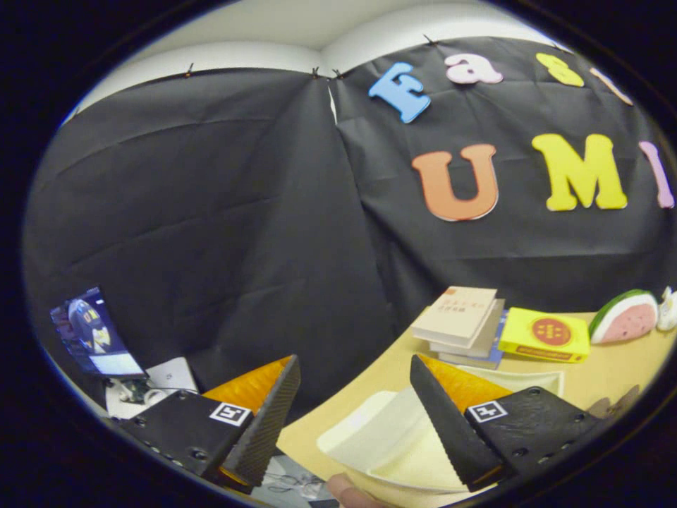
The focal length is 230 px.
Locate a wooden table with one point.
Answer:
(607, 373)

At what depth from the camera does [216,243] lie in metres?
0.678

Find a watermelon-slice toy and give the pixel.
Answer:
(626,317)

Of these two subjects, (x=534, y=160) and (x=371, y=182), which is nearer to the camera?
(x=534, y=160)

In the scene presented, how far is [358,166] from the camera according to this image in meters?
0.944

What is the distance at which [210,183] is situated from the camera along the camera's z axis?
66.1 centimetres

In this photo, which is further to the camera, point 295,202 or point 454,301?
point 295,202

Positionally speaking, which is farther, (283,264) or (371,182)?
(371,182)

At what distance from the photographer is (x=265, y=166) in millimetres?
768

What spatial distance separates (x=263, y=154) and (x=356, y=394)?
3.068 ft

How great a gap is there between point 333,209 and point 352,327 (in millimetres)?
558

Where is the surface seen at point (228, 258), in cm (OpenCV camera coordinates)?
(-37.0, 1.6, 69.8)

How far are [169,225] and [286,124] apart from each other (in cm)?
65.3

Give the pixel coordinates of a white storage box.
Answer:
[381,437]

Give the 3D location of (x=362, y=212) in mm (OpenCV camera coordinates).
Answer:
(100, -205, 968)

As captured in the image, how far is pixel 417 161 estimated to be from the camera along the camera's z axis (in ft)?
2.644

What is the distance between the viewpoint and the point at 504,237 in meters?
0.644

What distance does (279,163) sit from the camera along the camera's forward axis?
2.609 feet

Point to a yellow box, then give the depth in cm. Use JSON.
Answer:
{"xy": [545, 334], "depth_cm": 32.8}

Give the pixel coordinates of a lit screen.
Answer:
(90,331)

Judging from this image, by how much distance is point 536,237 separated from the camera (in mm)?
558

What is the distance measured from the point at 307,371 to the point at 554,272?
1040mm
